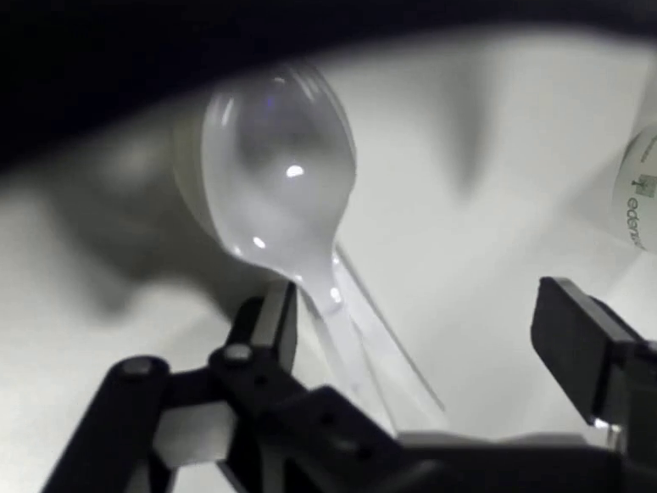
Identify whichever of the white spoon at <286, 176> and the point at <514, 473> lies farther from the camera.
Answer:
The white spoon at <286, 176>.
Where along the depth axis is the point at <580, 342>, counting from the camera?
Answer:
About 147 mm.
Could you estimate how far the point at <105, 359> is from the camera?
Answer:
About 140 mm.
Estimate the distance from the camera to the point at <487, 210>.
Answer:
About 203 mm.
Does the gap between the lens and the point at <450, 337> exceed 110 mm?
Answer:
Yes.
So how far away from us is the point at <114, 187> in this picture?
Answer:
About 129 mm.
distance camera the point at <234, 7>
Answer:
About 137 mm.
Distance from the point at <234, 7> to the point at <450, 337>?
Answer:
About 133 mm.
